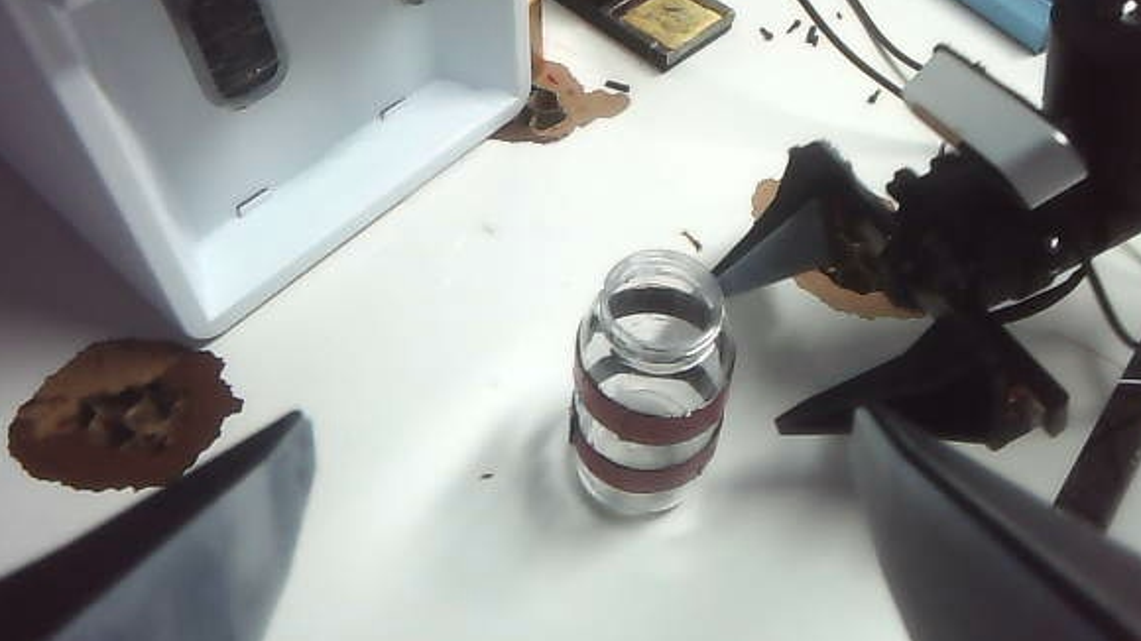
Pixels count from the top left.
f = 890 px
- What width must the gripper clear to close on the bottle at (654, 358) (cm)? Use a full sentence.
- The real-world width of the bottle at (654, 358) is close to 5.6 centimeters.
